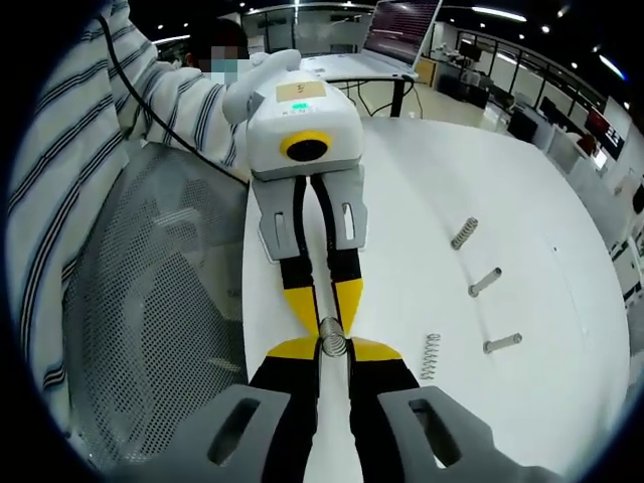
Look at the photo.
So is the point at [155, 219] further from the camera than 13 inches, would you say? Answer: no
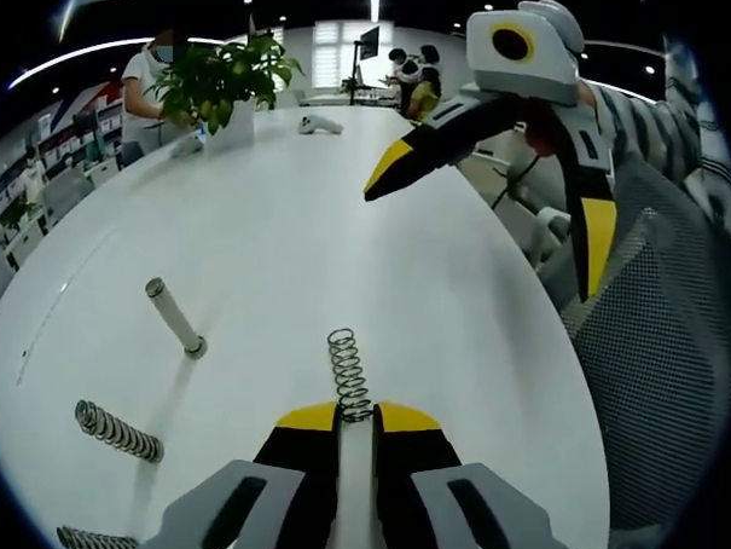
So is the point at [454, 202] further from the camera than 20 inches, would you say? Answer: no
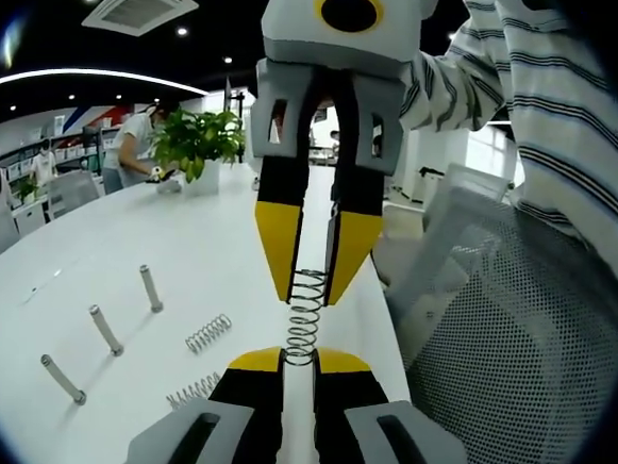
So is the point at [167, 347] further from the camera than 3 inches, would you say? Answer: yes
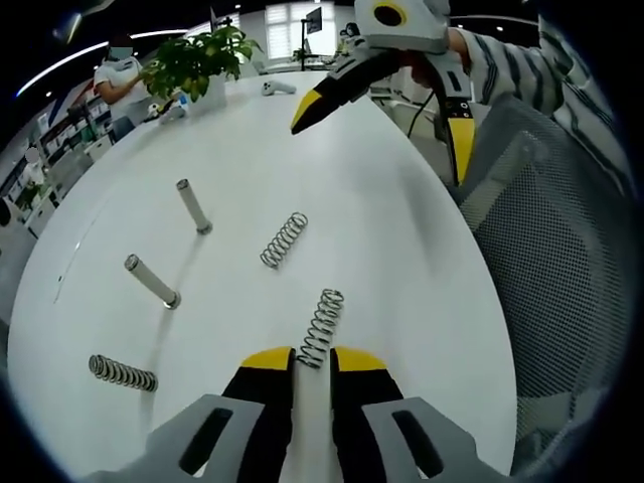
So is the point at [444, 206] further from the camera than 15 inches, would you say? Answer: no
